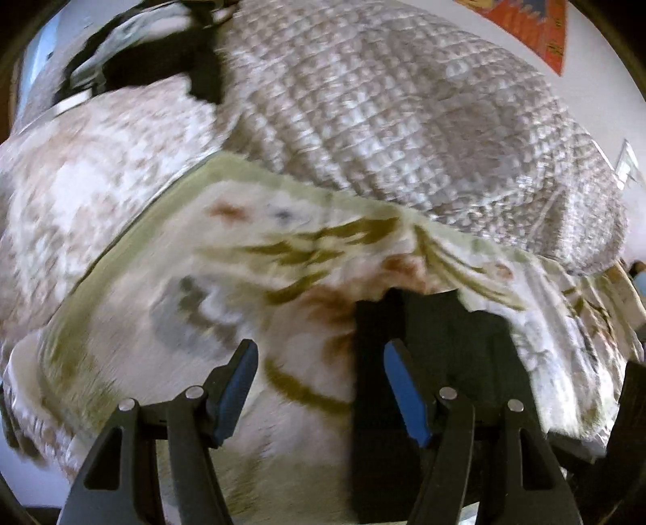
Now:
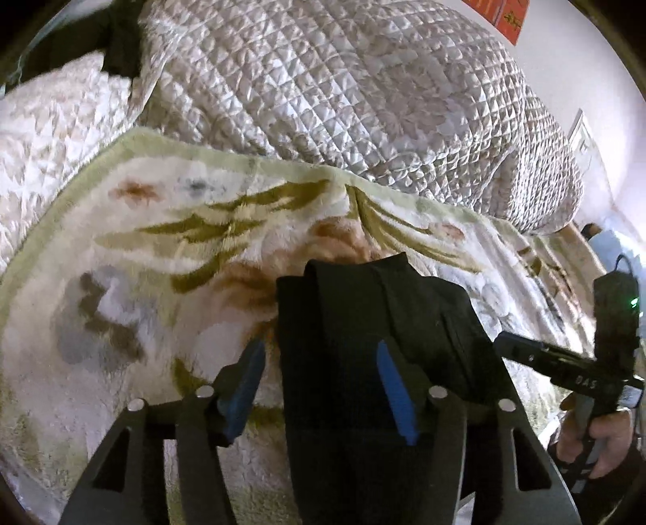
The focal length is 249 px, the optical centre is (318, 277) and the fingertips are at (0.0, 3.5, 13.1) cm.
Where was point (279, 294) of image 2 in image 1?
[356, 314]
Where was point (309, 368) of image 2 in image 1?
[376, 373]
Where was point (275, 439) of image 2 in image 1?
[341, 425]
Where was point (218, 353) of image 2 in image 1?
[303, 356]
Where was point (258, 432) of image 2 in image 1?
[328, 419]
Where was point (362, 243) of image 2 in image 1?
[424, 278]
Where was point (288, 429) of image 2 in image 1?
[353, 417]
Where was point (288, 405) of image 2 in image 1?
[358, 400]
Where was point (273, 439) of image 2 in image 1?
[340, 425]
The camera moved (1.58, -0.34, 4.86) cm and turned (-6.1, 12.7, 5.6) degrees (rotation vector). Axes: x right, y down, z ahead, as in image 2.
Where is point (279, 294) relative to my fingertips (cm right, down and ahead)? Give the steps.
In image 1: (356, 314)
Lens distortion: small
Corrected for the turn = (356, 314) rotated by (6.1, -12.7, -5.6) degrees = (303, 286)
Shift in x = 303 - 279 = 24 px
Pixels from centre = 303 - 318 = -15 px
Depth = (focal length * move right - pixels from centre * move ahead) / shift = (249 * 1.58 - (-15) * 4.86) / 24 = (393.42 - (-72.9)) / 24 = 466.32 / 24 = 19.4 cm
Right of the camera = (x - centre x) * depth / focal length = (279 - 318) * 19.4 / 249 = -3.0 cm
Down from the camera = (y - centre y) * depth / focal length = (294 - 277) * 19.4 / 249 = 1.3 cm
From the fingertips = (right, down, depth) - fingertips = (-3.0, 1.3, 19.4) - (0.0, 3.5, 13.1) = (-3.0, -2.2, 6.3) cm
Is that point where the fingertips would close? no
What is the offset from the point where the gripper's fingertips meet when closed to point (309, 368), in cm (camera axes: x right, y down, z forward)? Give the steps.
In image 1: (376, 373)
Lens distortion: too large to triangulate
Depth ~ 15.0 cm
Right of the camera ~ -0.6 cm
Down from the camera ~ 5.8 cm
From the fingertips = (right, down, depth) - fingertips = (-0.6, 5.8, 15.0) - (0.0, 3.5, 13.1) = (-0.6, 2.3, 1.9) cm
Is that point where the fingertips would close? no
